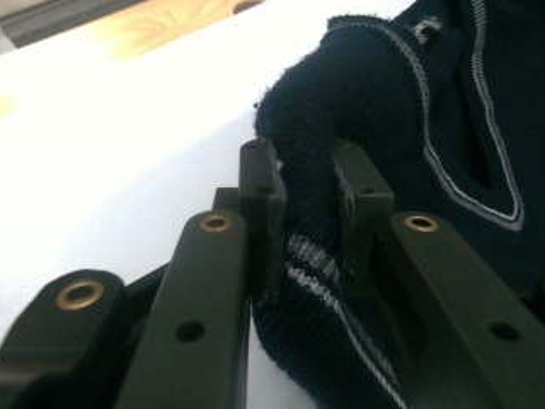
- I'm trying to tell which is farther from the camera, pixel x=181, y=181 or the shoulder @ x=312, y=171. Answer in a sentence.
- Of pixel x=181, y=181 and the shoulder @ x=312, y=171, the more remote from the camera is pixel x=181, y=181.
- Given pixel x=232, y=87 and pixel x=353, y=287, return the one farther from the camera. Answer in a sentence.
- Comparing pixel x=232, y=87 with pixel x=353, y=287, the object at greater depth is pixel x=232, y=87.
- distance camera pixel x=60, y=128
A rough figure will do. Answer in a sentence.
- From the lens, pixel x=60, y=128 is about 26 cm away.
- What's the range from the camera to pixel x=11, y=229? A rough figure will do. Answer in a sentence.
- Along the camera's viewing axis, pixel x=11, y=229 is 21 cm out.
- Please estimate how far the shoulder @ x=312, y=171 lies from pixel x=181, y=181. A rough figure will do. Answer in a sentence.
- The distance from the shoulder @ x=312, y=171 to pixel x=181, y=181 is 16 cm.
